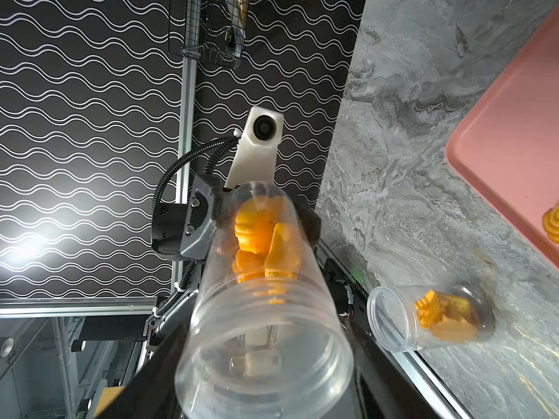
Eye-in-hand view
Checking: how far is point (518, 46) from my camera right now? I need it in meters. Estimated at 0.280 meters.
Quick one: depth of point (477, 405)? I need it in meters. Its depth is about 0.296 meters.
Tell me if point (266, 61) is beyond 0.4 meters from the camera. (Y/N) Y
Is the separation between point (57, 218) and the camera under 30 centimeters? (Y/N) N
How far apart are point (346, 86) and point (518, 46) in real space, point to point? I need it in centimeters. Roughly 36.5 centimeters.
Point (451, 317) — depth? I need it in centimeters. That's 28.3 centimeters.
